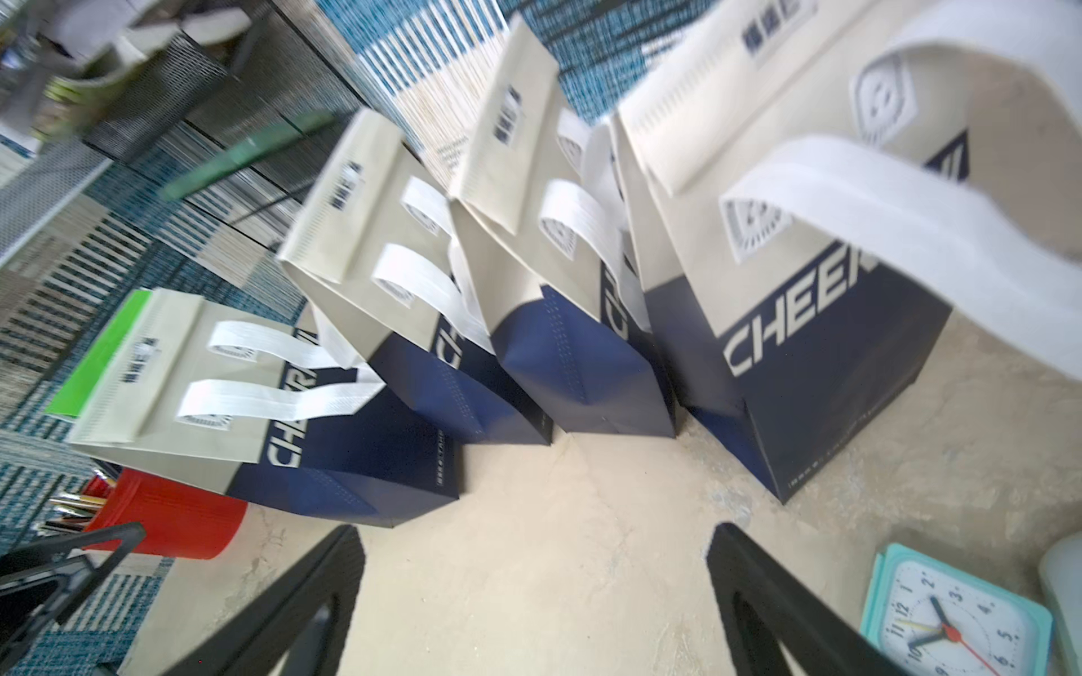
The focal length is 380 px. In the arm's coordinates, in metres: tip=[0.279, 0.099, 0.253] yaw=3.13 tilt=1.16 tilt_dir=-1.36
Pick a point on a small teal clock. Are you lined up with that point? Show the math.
Small teal clock: at (947, 621)
Going straight down, the gripper lands at: (695, 609)
Error right in the image: about 0.127 m
Error up in the image: about -0.008 m
Image right, in the arm's axes = (cos(yaw), sin(yaw)) = (cos(3.13), sin(3.13)) = (-1.000, 0.012)
Image up, in the arm's axes = (-sin(yaw), cos(yaw)) = (-0.012, -1.000)
Move = error right * image right + error up * image up = 0.127 * (-1.000, 0.012) + (-0.008) * (-0.012, -1.000) = (-0.127, 0.010) m
New position = tip + move = (0.279, 0.099) + (-0.127, 0.010) = (0.152, 0.109) m
Length of the move = sqrt((-0.127)^2 + 0.010^2) = 0.127 m
Lined up (within 0.02 m)? 0.127 >= 0.02, so no
